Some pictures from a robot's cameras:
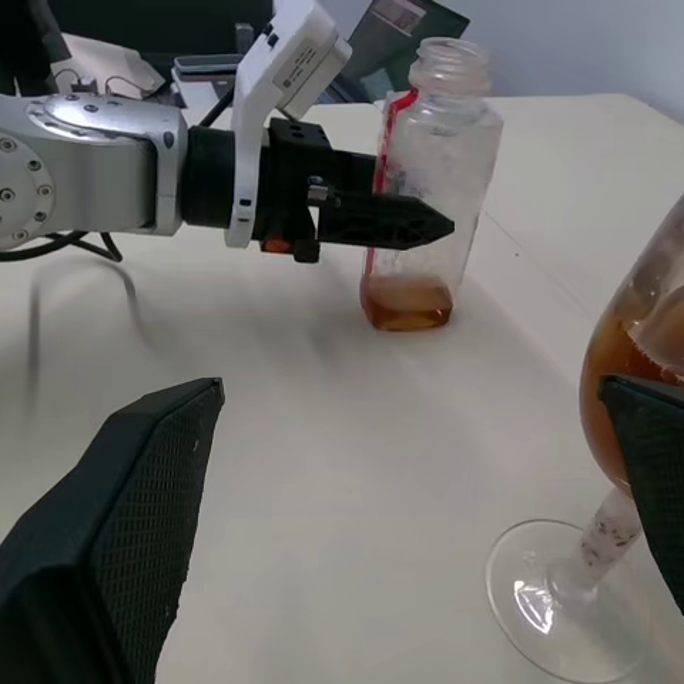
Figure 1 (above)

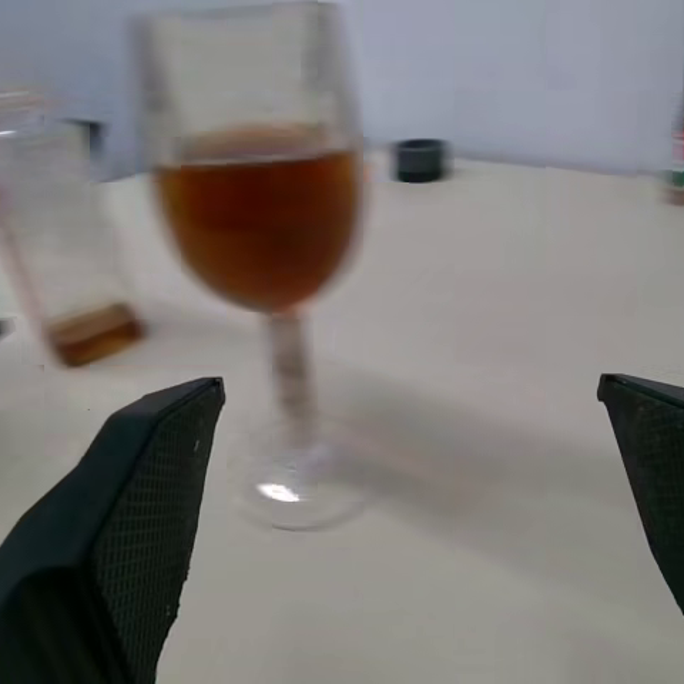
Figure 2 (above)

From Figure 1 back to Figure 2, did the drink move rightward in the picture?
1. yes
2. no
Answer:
2
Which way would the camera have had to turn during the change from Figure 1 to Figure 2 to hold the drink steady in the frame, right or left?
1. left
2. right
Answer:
1
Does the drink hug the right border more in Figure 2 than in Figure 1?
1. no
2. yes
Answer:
1
